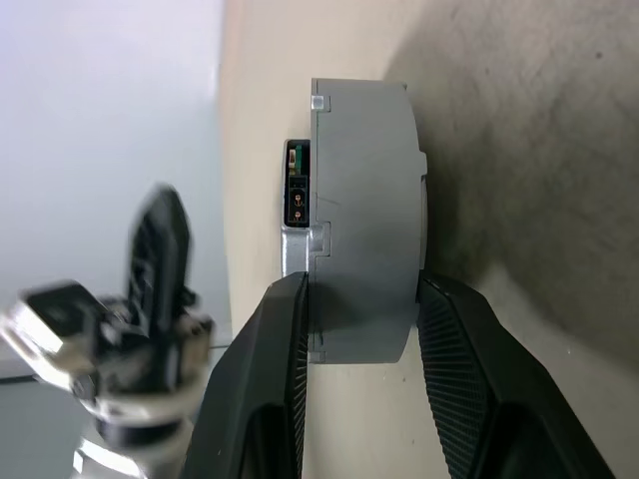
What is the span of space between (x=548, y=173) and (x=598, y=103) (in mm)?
15

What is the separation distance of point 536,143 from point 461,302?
0.129 ft

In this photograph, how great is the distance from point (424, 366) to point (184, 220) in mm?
145

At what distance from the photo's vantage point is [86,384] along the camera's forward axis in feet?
0.69

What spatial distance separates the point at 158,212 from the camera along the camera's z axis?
0.19 meters

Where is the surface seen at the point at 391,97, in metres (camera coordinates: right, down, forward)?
(0.020, -0.036, 0.101)

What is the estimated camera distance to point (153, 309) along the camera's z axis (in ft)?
0.67

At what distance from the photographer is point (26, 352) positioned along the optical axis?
0.22 meters

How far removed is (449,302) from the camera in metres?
0.07

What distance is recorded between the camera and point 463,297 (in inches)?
2.98

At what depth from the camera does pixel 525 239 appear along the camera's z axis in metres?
0.09

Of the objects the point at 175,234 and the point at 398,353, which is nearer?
the point at 398,353

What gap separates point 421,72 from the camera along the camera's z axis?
4.87 inches

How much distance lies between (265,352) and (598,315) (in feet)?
0.21

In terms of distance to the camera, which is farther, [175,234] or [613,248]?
[175,234]

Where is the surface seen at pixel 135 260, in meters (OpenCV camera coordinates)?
(-0.096, 0.011, 0.209)

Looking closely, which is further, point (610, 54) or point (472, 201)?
point (472, 201)

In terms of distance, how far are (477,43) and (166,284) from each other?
0.560 ft

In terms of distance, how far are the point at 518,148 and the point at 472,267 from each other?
0.03 metres

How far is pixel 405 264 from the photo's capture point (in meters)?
0.09

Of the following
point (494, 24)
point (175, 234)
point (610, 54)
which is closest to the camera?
point (610, 54)

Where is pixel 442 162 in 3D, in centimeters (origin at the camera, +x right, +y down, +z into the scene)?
(3.7, -2.3, 11.4)

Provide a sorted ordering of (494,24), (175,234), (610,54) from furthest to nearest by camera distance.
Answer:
(175,234) → (494,24) → (610,54)
